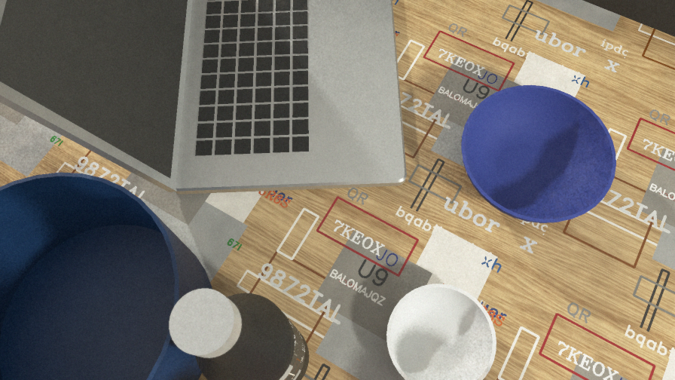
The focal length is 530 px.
- distance camera to the bowl at 441,335: 455 mm
- estimated 3D distance, the bowl at 441,335 to the bottle at 238,337: 248 mm
- Euclidean the spot at 35,285–the spot at 157,83: 216 mm
- the spot at 18,258 depth value: 467 mm
- the bottle at 238,337 depth from viewpoint: 255 mm
